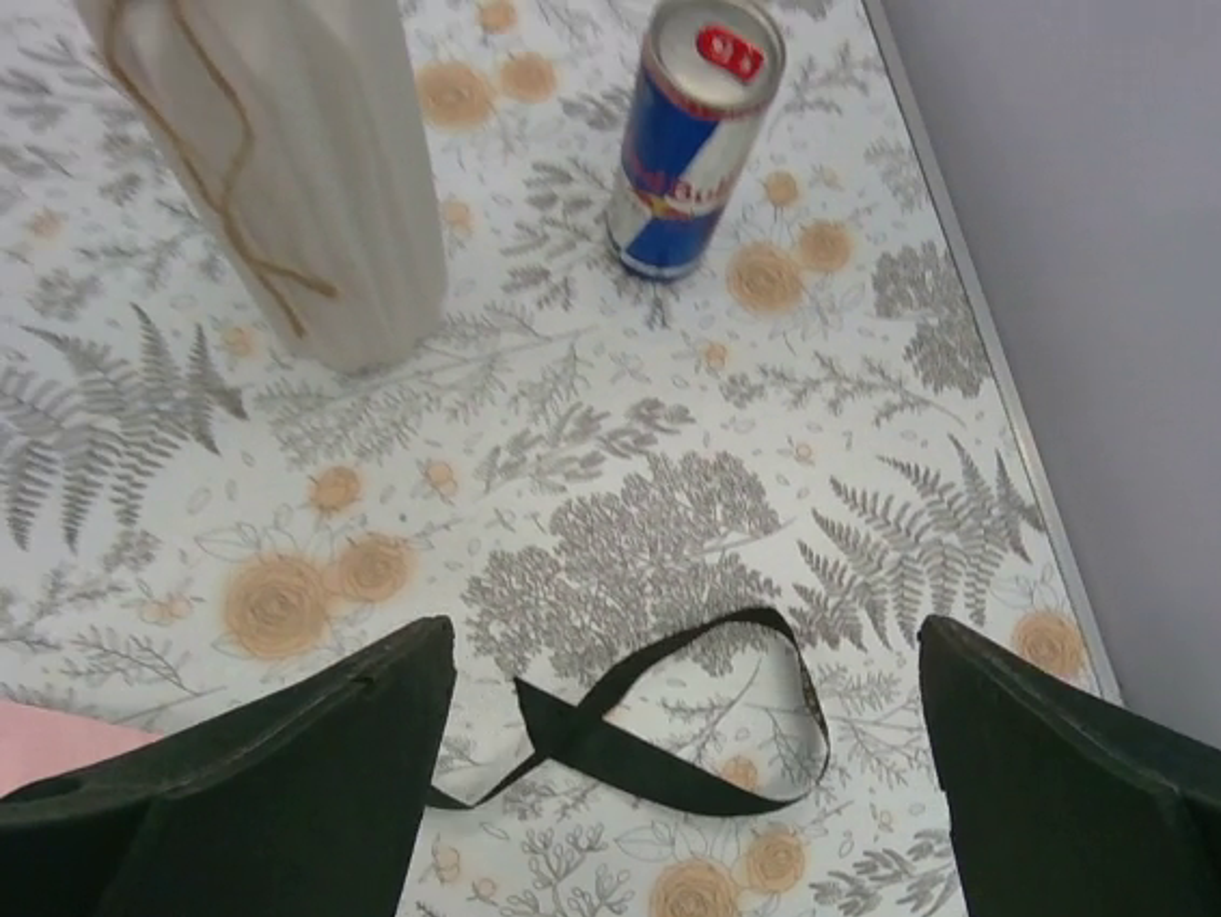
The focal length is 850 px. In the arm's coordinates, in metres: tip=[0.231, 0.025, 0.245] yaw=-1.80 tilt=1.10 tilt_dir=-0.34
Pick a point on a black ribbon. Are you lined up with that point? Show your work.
Black ribbon: pixel (568, 734)
Spot straight below the gripper: (581, 683)
Gap right in the picture ≈ -0.005 m
Gap up in the picture ≈ -0.022 m
Picture right, in the arm's axes = (cos(yaw), sin(yaw)) = (cos(-1.80), sin(-1.80)) = (-0.227, -0.974)
Picture up, in the arm's axes = (-sin(yaw), cos(yaw)) = (0.974, -0.227)
Move = gap right × picture right + gap up × picture up = -0.005 × (-0.227, -0.974) + (-0.022) × (0.974, -0.227) = (-0.020, 0.010) m
New position = tip + move = (0.231, 0.025) + (-0.020, 0.010) = (0.211, 0.035) m
Distance to move = √((-0.020)² + 0.010²) = 0.022 m
Lined up (within 0.02 m)? 0.022 ≥ 0.02, so no
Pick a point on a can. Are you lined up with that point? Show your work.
Can: pixel (712, 65)
Spot straight below the gripper: (581, 683)
Gap right in the picture ≈ 0.030 m
Gap up in the picture ≈ 0.211 m
Picture right, in the arm's axes = (cos(yaw), sin(yaw)) = (cos(-1.80), sin(-1.80)) = (-0.227, -0.974)
Picture up, in the arm's axes = (-sin(yaw), cos(yaw)) = (0.974, -0.227)
Move = gap right × picture right + gap up × picture up = 0.030 × (-0.227, -0.974) + 0.211 × (0.974, -0.227) = (0.199, -0.077) m
New position = tip + move = (0.231, 0.025) + (0.199, -0.077) = (0.430, -0.052) m
Distance to move = √(0.199² + (-0.077)²) = 0.213 m
Lined up (within 0.02 m)? 0.213 ≥ 0.02, so no
